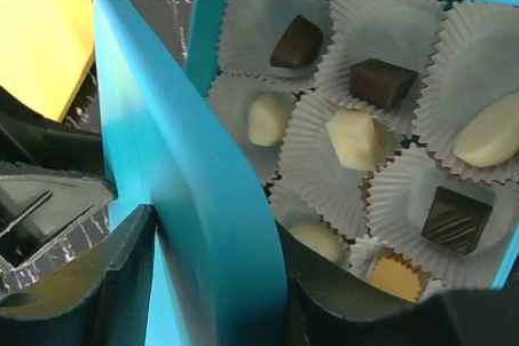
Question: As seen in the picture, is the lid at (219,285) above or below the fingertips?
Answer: below

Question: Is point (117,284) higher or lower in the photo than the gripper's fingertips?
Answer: lower

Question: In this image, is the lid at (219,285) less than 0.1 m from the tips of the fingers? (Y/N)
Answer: Y

